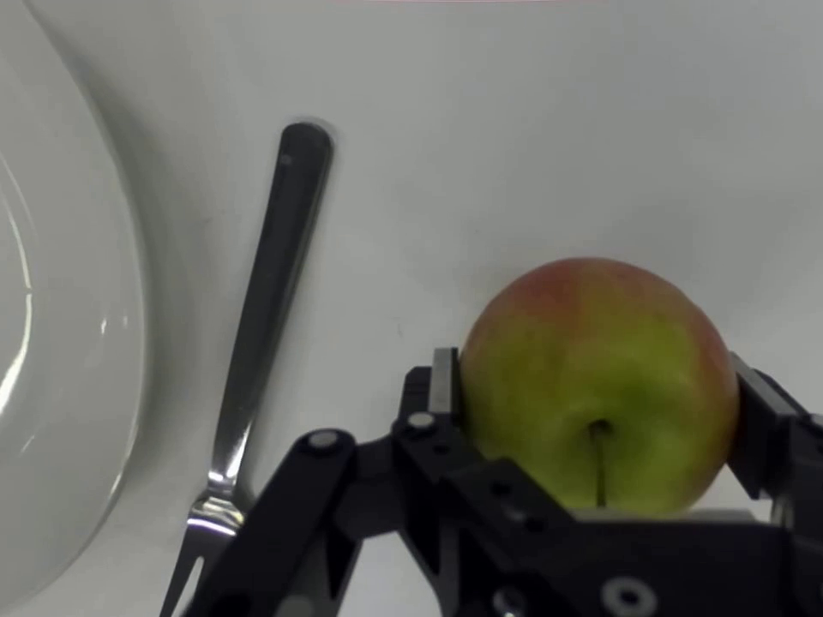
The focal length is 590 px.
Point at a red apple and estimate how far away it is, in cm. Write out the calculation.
Pixel: (599, 360)
Edge pixels: (485, 309), (722, 463)
Span in the image = √((722 − 485)² + (463 − 309)²) = 283 px
Actual span ≈ 6.7 cm
Depth = focal length × actual span / span in the image = 590 × 6.7 / 283 = 14.0 cm
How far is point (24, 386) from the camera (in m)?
0.186
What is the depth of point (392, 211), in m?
0.176
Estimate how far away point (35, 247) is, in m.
0.173
